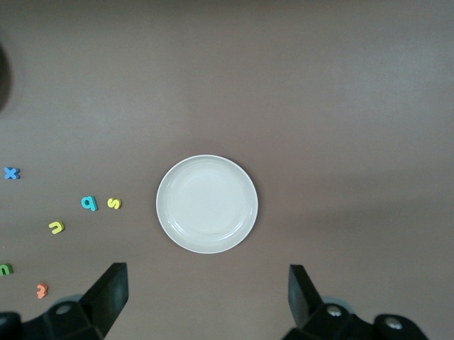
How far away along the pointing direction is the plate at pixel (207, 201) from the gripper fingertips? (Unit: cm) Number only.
38.9

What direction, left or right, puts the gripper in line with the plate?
left

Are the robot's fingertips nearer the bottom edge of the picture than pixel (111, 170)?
yes

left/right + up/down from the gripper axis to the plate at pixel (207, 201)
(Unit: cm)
2.8 to the left, 4.7 down

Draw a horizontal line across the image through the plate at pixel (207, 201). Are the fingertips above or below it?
below

